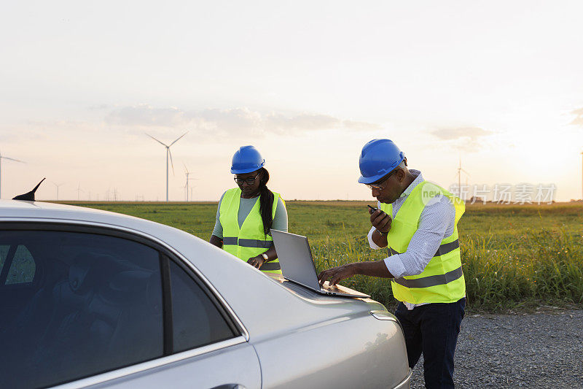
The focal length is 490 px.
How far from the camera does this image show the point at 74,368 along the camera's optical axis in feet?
4.88

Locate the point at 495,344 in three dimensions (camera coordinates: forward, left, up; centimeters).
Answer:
(529, -222, -163)

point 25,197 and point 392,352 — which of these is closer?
point 25,197

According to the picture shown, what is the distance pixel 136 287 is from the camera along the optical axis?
1705 millimetres

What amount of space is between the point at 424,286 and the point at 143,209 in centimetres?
6757

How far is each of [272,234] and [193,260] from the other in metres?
1.24

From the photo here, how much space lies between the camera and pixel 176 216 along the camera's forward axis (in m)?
51.7

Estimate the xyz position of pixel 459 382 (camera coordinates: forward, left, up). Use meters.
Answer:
(4.33, -1.49, -1.66)

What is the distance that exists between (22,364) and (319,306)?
3.96ft

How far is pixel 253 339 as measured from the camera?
5.93ft

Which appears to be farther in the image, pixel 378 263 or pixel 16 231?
pixel 378 263

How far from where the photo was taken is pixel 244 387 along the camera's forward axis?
1656 millimetres

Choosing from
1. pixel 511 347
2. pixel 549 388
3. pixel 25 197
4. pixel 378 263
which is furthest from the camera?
pixel 511 347

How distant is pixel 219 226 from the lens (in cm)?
443

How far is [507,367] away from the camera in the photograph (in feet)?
15.3

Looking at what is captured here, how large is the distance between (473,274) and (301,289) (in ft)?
17.0

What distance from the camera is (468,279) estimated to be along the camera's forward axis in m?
6.88

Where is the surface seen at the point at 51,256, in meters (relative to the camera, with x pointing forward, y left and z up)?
(1.71, 0.84, -0.22)

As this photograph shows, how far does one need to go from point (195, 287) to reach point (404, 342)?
4.31 ft

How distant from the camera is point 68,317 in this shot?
161 centimetres

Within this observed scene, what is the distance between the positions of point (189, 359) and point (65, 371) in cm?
38

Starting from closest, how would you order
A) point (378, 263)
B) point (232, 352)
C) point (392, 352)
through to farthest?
point (232, 352)
point (392, 352)
point (378, 263)

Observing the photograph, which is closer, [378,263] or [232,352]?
[232,352]
